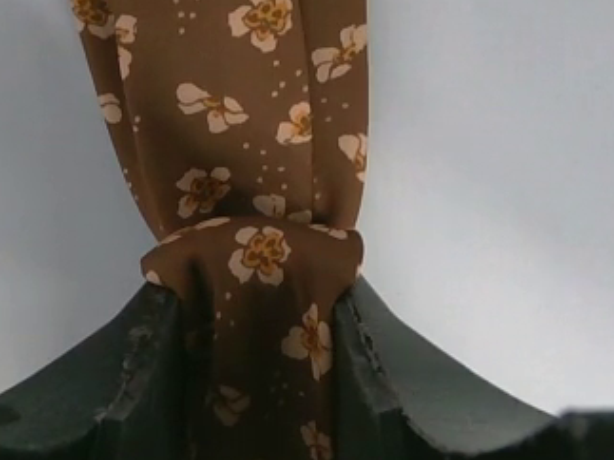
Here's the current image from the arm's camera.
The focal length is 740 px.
Depth to the surface at (154, 430), please.
A. 8.4 cm B. 4.5 cm C. 15.8 cm
Answer:
A.
How much distance lies between the surface at (191, 240) and the surface at (554, 196), point to point?
A. 15.4 cm B. 7.5 cm
Answer:
B.
Compute the depth of the surface at (154, 272) in camera coordinates.
A. 4.4 cm B. 12.7 cm C. 7.4 cm D. 2.6 cm
Answer:
B.
